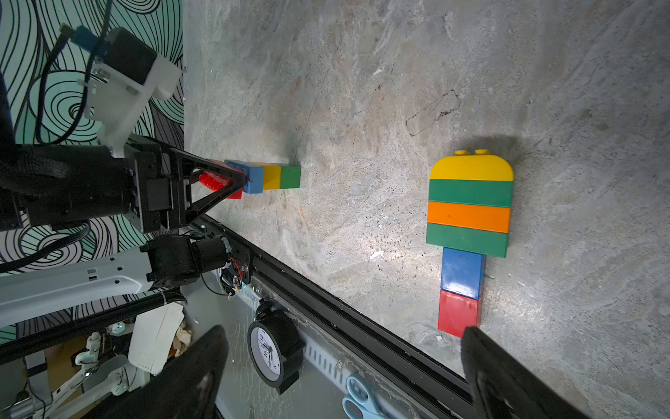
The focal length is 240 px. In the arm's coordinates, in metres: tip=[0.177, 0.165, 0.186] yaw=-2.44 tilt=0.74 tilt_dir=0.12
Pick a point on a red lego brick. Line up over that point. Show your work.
Red lego brick: pixel (459, 309)
Going straight down, the gripper lands at: (444, 254)
Offset right in the image ≈ 0.014 m
Offset up in the image ≈ -0.044 m
Image right, in the arm's axes = (cos(yaw), sin(yaw)) = (cos(-2.44), sin(-2.44)) = (-0.764, -0.645)
Image up, in the arm's axes = (-sin(yaw), cos(yaw)) = (0.645, -0.764)
Move = offset right × image right + offset up × image up = 0.014 × (-0.764, -0.645) + (-0.044) × (0.645, -0.764) = (-0.039, 0.025) m
Target = tip + move = (0.177, 0.165) + (-0.039, 0.025) = (0.138, 0.190) m
Distance to move = √((-0.039)² + 0.025²) = 0.046 m
Already lined up (within 0.02 m)? 0.046 ≥ 0.02, so no
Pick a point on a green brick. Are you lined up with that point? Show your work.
Green brick: pixel (473, 240)
Going straight down, the gripper lands at: (444, 254)
Offset right in the image ≈ 0.023 m
Offset up in the image ≈ 0.016 m
Image right, in the arm's axes = (cos(yaw), sin(yaw)) = (cos(-2.44), sin(-2.44)) = (-0.764, -0.645)
Image up, in the arm's axes = (-sin(yaw), cos(yaw)) = (0.645, -0.764)
Move = offset right × image right + offset up × image up = 0.023 × (-0.764, -0.645) + 0.016 × (0.645, -0.764) = (-0.007, -0.027) m
Target = tip + move = (0.177, 0.165) + (-0.007, -0.027) = (0.170, 0.138) m
Distance to move = √((-0.007)² + (-0.027)²) = 0.028 m
Lined up (within 0.02 m)? 0.028 ≥ 0.02, so no
